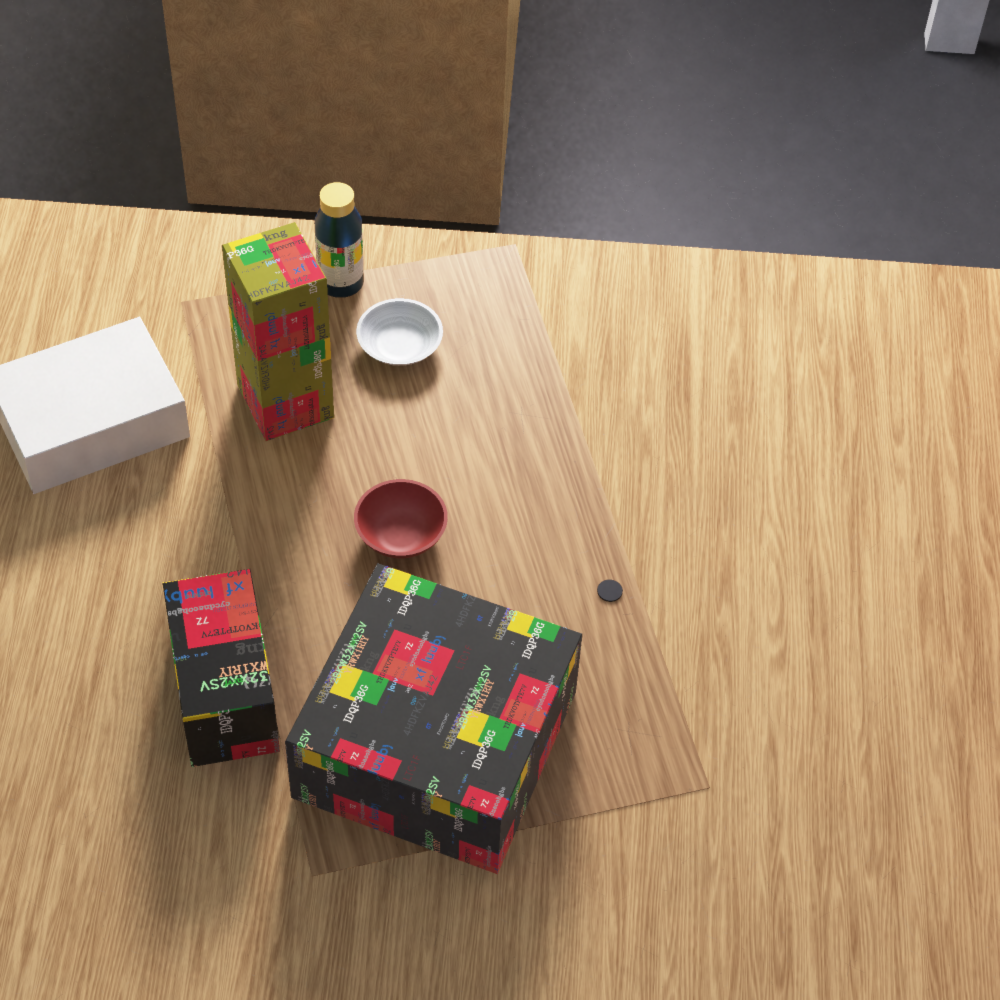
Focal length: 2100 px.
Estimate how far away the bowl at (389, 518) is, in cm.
176.1
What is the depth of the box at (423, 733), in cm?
160.0
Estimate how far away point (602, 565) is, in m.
1.757
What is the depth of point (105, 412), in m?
1.773
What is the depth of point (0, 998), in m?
1.519
